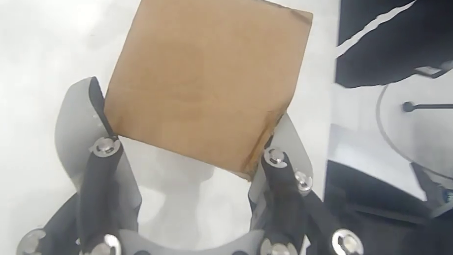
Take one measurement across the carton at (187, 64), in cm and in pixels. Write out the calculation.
Physical size ≈ 8.4 cm
Opposite edges: (124, 43), (291, 100)
Size in pixels = √((291 - 124)² + (100 - 43)²) = 176 px
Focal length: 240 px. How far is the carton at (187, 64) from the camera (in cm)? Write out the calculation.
Distance = focal length · physical size / size in pixels = 240 · 8.4 / 176 = 11.5 cm
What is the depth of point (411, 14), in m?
0.678
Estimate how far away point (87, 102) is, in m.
0.101
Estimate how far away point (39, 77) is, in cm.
20.2
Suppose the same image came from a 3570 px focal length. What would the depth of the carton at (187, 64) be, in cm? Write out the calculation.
Distance = focal length · physical size / size in pixels = 3570 · 8.4 / 176 = 170.4 cm
